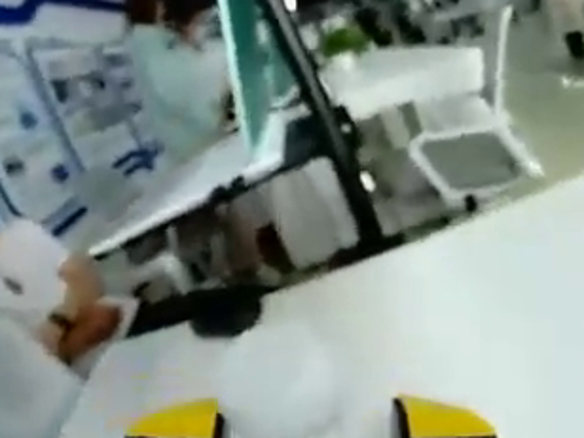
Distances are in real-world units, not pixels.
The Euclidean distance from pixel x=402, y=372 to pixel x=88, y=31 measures 3.706 metres.
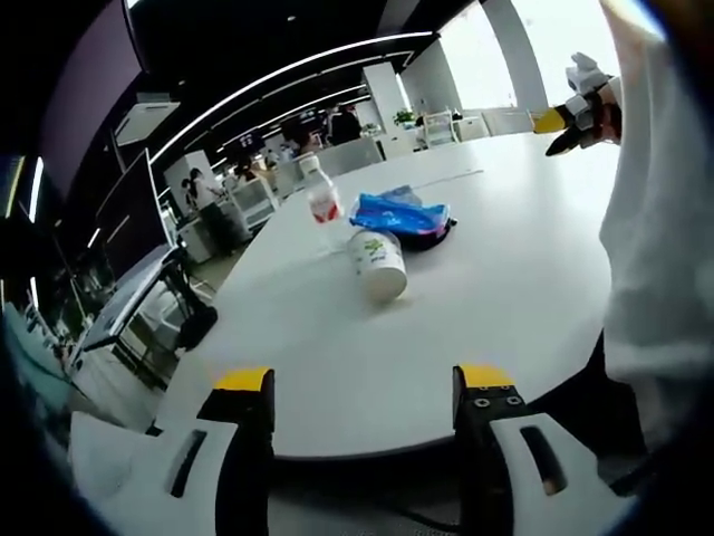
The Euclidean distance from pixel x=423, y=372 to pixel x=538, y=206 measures 0.376 metres.
